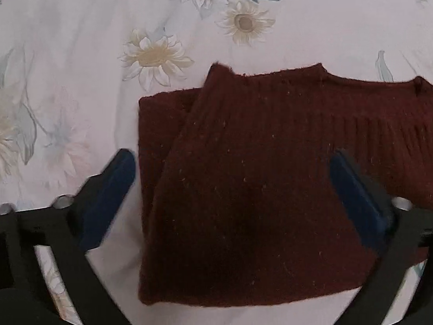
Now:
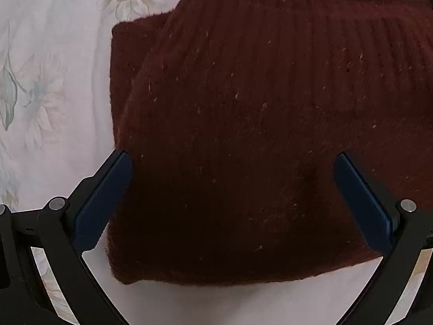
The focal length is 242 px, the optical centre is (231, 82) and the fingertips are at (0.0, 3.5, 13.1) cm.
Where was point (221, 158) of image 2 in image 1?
[233, 221]
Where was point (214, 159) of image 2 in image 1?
[228, 221]
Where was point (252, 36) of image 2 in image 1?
[261, 128]
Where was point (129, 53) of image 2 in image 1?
[158, 132]
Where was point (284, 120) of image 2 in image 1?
[279, 196]
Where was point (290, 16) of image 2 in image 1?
[292, 110]
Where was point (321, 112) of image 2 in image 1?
[307, 190]
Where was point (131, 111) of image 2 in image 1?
[164, 188]
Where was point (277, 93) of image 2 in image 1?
[275, 179]
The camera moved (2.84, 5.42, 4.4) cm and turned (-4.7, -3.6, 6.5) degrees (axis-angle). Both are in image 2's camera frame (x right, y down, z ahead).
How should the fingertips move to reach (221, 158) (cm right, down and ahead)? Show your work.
Match in image 1: (233, 221)
Lens distortion: significant, but it mostly cancels in the depth
With the camera's turn undone = (233, 221) rotated by (4.7, 3.6, -6.5) degrees = (262, 194)
Disparity in x = 262 - 221 = 41 px
Pixels from centre = 262 - 231 = 31 px
Depth = (focal length * move right - pixels from centre * move ahead) / disparity = (242 * 2.84 - 31 * 4.4) / 41 = (687.28 - 136.4) / 41 = 550.88 / 41 = 13.4 cm
Right of the camera: about -0.5 cm
Down from the camera: about 4.4 cm
Offset = (right, down, depth) - fingertips = (-0.5, 4.4, 13.4) - (0.0, 3.5, 13.1) = (-0.5, 0.9, 0.3) cm
Between the fingers? yes
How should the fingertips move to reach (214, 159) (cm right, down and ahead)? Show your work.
Match in image 1: (228, 221)
Lens distortion: significant, but it mostly cancels in the depth
With the camera's turn undone = (228, 221) rotated by (4.7, 3.6, -6.5) degrees = (257, 195)
Disparity in x = 257 - 214 = 43 px
Pixels from centre = 257 - 231 = 26 px
Depth = (focal length * move right - pixels from centre * move ahead) / disparity = (242 * 2.84 - 26 * 4.4) / 43 = (687.28 - 114.4) / 43 = 572.88 / 43 = 13.3 cm
Right of the camera: about -0.9 cm
Down from the camera: about 4.4 cm
Offset = (right, down, depth) - fingertips = (-0.9, 4.4, 13.3) - (0.0, 3.5, 13.1) = (-0.9, 0.9, 0.2) cm
Between the fingers? yes
